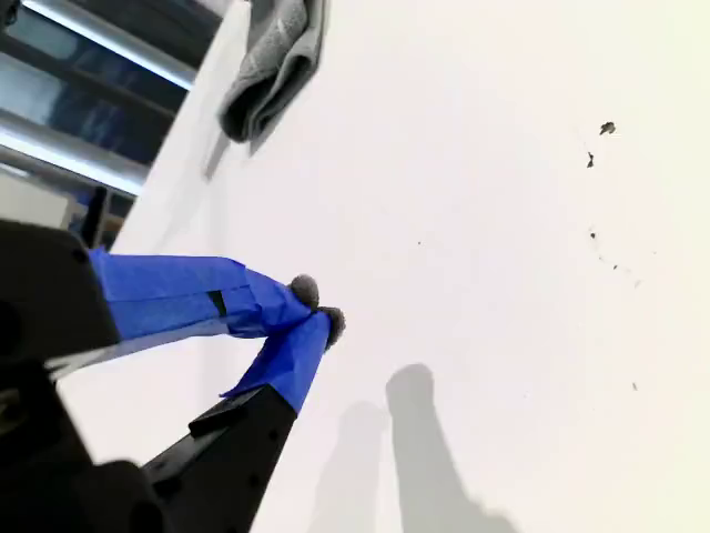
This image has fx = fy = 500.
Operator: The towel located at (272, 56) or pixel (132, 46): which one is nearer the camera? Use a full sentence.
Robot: The towel located at (272, 56) and pixel (132, 46) differ in depth, and the closer of them is the towel located at (272, 56).
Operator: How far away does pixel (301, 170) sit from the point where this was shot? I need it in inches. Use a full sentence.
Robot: Pixel (301, 170) has a depth from the camera of 10.4 inches.
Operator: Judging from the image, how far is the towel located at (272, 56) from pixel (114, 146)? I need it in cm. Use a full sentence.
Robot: From the towel located at (272, 56) to pixel (114, 146) it is 199.0 centimetres.
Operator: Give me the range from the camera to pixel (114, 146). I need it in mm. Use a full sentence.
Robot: From the lens, pixel (114, 146) is about 2041 millimetres away.
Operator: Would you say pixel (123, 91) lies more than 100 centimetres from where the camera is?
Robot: Yes
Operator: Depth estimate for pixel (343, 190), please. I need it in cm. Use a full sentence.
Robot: The estimated depth of pixel (343, 190) from the camera is 22.2 centimetres.
